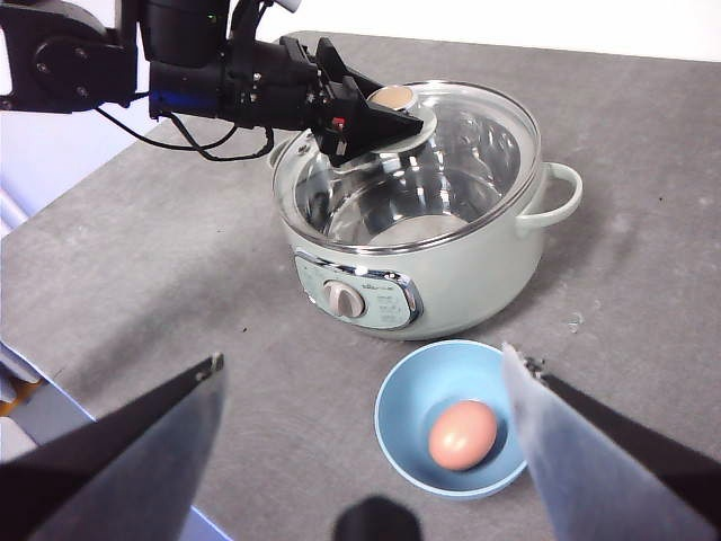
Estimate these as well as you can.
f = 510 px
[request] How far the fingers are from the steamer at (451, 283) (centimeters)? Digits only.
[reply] 27.3
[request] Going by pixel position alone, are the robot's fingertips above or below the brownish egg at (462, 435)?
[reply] above
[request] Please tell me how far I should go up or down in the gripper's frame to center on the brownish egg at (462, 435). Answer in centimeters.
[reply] down: 17.6
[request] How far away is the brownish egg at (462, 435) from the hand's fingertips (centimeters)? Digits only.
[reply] 26.6
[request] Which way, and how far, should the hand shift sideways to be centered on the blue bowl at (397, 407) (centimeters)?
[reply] right: 2.2
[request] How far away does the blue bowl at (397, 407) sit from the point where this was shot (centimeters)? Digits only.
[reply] 39.9
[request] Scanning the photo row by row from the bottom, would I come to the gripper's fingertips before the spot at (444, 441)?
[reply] no
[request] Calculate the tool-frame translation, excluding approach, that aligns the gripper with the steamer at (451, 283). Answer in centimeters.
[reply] right: 6.5 and down: 8.3
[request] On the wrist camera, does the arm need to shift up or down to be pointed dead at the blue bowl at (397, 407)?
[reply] down
